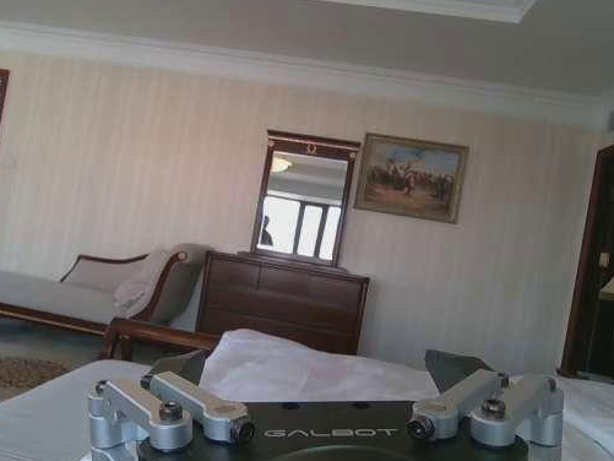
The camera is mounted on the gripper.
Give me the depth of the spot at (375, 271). 12 ft
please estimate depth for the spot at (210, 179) 13 ft
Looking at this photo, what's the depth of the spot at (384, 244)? 13 ft
